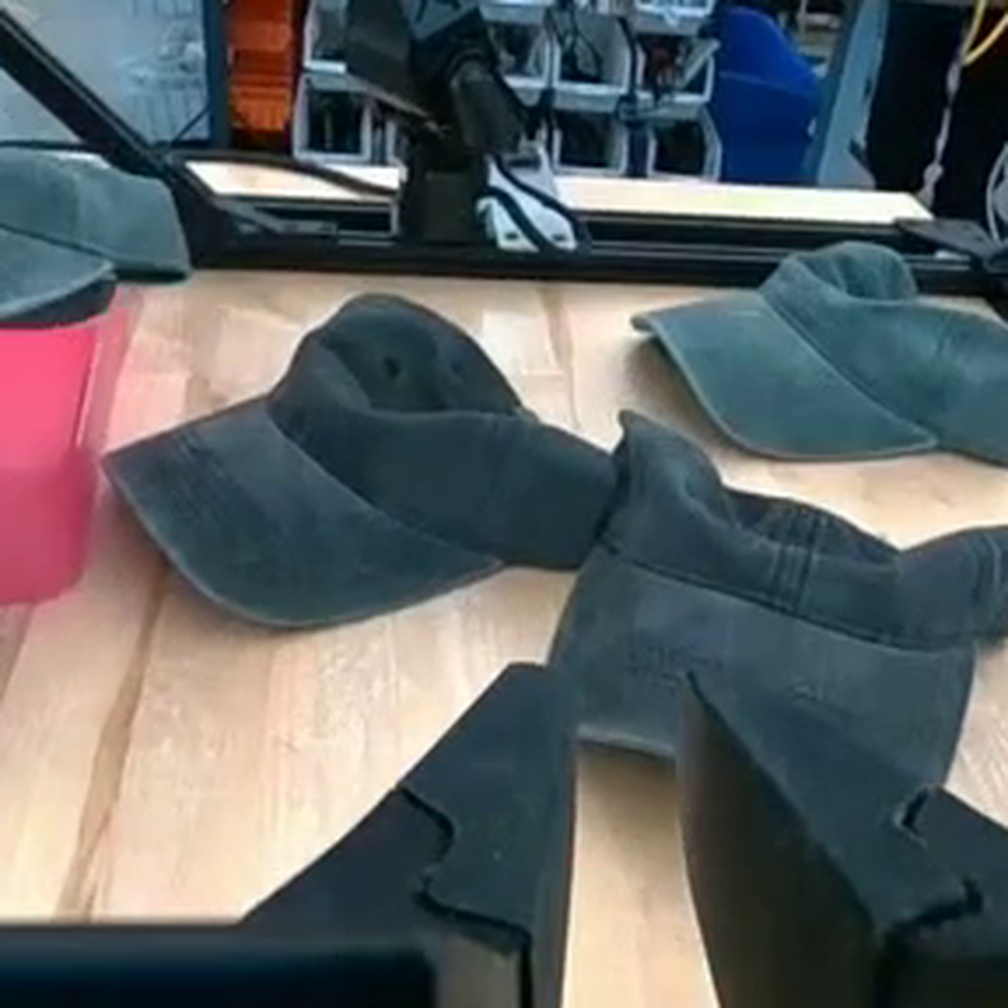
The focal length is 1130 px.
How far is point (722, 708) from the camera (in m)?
0.090
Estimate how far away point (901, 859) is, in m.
0.065
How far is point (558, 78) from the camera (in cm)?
219.5
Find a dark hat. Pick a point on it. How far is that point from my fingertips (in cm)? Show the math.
Where the fingertips would meet: at (622, 688), depth ≈ 10.9 cm
Dark hat: at (743, 593), depth ≈ 41.4 cm
Ahead = object depth − fingertip depth = 41.4 − 10.9 = 30.5 cm
Right of the fingertips ≈ 7.4 cm
Down from the fingertips ≈ 1.7 cm
Straight-line distance = √(ahead² + right² + down²) = √(30.5² + 7.4² + 1.7²) = 31.4 cm
